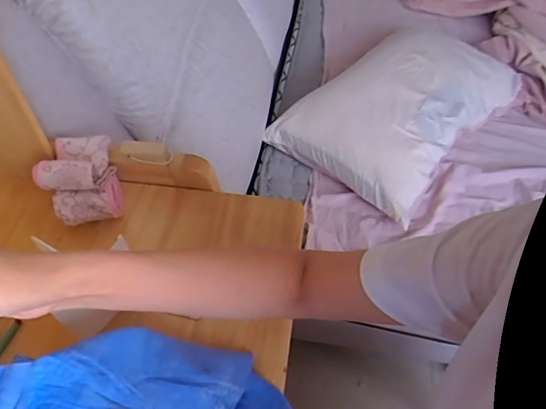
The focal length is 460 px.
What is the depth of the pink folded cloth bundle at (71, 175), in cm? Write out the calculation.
Edge pixels: (33, 180), (118, 180)
Real span ≈ 11.1 cm
Span in pixels = 118 − 33 = 85 px
Distance = focal length × real span / span in pixels = 460 × 11.1 / 85 = 60.1 cm
